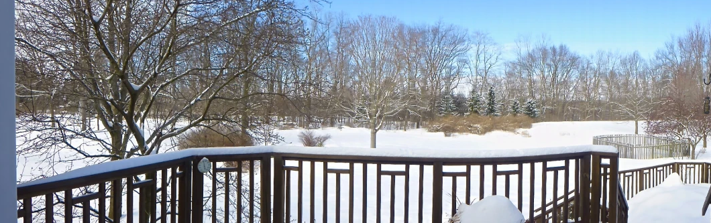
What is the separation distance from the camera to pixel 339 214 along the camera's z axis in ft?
8.81

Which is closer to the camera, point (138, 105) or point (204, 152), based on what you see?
point (204, 152)

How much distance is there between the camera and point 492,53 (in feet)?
89.2

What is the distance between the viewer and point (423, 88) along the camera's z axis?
20594mm

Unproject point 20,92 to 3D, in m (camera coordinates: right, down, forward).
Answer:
(-3.97, -0.23, 4.87)

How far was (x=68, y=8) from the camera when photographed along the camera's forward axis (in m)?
4.95

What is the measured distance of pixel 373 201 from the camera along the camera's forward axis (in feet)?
30.6

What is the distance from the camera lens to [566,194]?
11.3 ft

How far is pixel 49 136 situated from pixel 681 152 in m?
17.4

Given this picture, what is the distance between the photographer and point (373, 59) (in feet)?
61.1

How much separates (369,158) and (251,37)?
4.15m

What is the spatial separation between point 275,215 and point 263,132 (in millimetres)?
4200

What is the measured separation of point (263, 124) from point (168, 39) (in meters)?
2.02

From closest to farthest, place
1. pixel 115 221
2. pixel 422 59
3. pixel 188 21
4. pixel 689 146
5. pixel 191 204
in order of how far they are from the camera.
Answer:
pixel 115 221 → pixel 191 204 → pixel 188 21 → pixel 689 146 → pixel 422 59

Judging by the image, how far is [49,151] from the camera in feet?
18.2

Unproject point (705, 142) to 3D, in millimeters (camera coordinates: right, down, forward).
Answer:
(12009, 1083, 14182)

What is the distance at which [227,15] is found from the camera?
5793mm

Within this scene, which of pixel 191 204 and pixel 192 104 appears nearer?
pixel 191 204

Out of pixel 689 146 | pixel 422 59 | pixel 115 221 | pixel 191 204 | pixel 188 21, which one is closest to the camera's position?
pixel 115 221

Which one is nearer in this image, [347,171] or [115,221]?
[115,221]

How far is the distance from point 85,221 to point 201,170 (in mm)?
634

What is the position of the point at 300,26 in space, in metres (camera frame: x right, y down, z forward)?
(-0.91, -1.40, 6.80)

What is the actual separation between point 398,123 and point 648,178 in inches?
556
